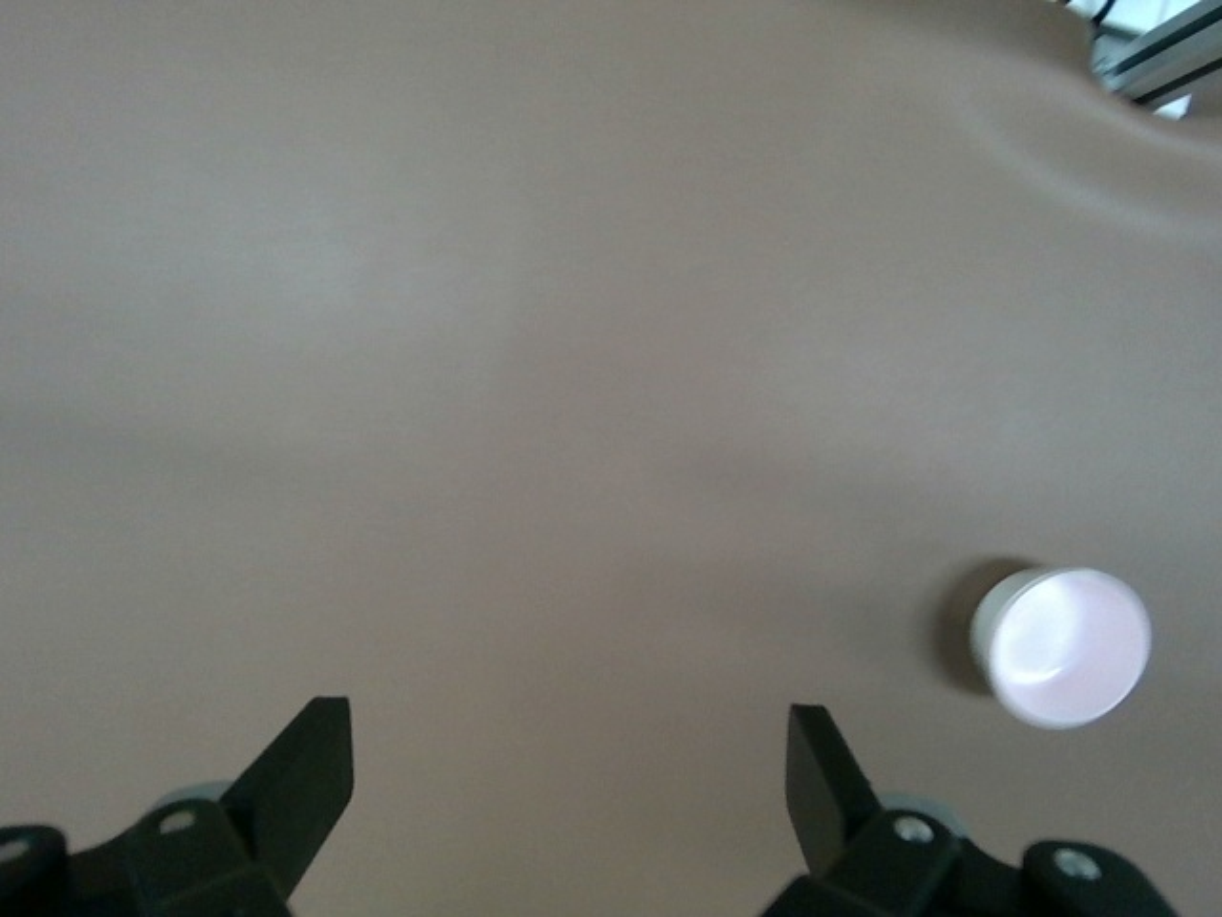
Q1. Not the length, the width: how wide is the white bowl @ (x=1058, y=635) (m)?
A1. Probably around 0.13 metres.

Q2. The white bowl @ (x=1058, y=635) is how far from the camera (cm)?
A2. I'd say 57 centimetres.

